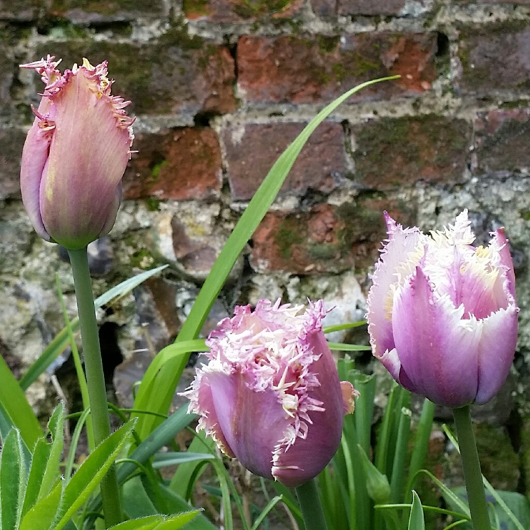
Which has the larger distance to the camera, the pink fringed tulip near x=443, y=312 or the thick flower stem near x=96, y=378?
Answer: thick flower stem
open gripper how much for the pink fringed tulip near x=443, y=312, in millimeters? Digits only.
Answer: 52
In the real world, how wide is the thick flower stem near x=96, y=378, in millimeters? Digits only.
Answer: 7
